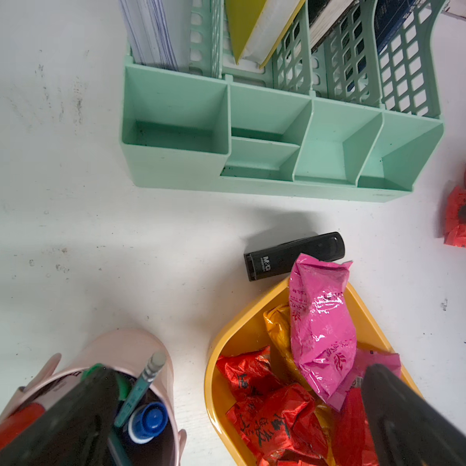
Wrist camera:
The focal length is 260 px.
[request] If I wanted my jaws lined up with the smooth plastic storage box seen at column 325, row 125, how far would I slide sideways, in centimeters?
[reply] Approximately 9.1 cm right.
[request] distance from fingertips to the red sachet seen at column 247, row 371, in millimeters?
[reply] Around 156 mm, I'd say.
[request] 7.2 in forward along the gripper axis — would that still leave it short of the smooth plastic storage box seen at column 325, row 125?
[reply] yes
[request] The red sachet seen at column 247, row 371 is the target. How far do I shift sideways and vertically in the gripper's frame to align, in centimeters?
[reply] Go 0.5 cm right and 12.5 cm down.
